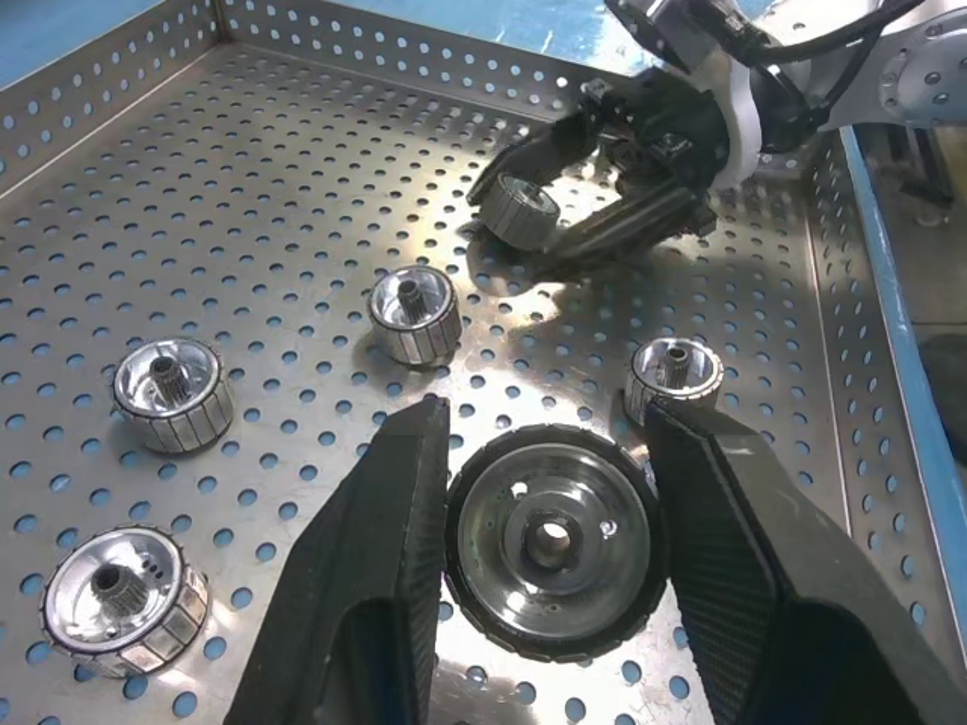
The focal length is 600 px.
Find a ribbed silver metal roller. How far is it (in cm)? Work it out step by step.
Position in the image: (169, 388)
Edges: (157, 340), (186, 451)
Span in pixels = sqrt((186 - 157)**2 + (451 - 340)**2) = 115 px
Physical span ~ 4.0 cm
Depth = focal length * physical span / span in pixels = 600 * 4.0 / 115 = 20.9 cm
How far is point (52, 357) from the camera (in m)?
0.226
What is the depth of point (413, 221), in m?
0.301
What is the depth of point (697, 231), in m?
0.267
